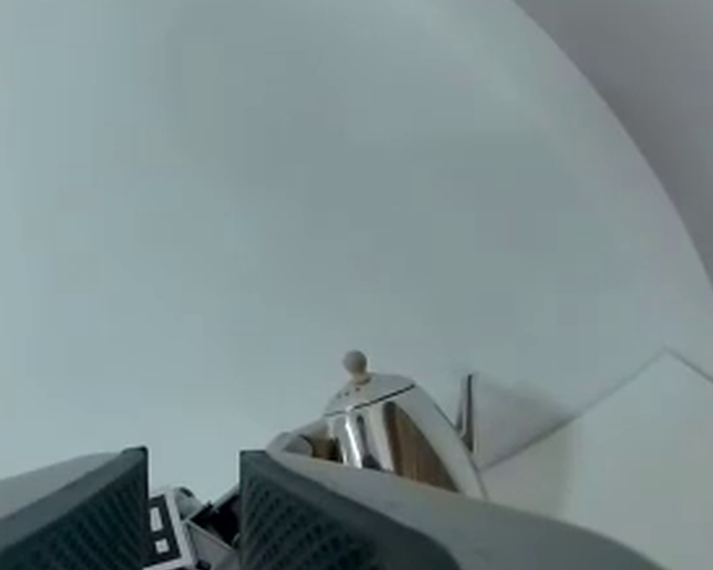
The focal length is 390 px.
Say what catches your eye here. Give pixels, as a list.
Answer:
- kettle [391,425]

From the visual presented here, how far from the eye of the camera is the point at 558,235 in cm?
45.2

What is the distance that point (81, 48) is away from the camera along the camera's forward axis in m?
0.452

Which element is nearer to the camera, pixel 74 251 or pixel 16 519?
pixel 16 519

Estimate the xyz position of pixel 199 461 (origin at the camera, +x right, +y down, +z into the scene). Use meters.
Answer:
(-0.227, 0.285, 0.563)

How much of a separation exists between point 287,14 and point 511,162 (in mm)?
313

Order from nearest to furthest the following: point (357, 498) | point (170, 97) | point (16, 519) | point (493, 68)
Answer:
point (16, 519), point (357, 498), point (493, 68), point (170, 97)

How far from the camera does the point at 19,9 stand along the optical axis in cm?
44.1

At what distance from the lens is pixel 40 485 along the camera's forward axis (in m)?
0.063

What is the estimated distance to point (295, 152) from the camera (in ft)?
1.520

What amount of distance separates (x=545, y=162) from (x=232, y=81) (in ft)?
1.238

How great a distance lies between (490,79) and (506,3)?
125 millimetres

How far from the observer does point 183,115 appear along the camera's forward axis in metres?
0.464

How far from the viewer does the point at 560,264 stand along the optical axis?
18.00 inches

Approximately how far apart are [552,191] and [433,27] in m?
0.217

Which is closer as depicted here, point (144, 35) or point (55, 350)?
point (144, 35)

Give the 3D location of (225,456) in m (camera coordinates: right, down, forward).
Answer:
(-0.181, 0.264, 0.554)

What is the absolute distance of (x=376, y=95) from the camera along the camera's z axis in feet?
1.454
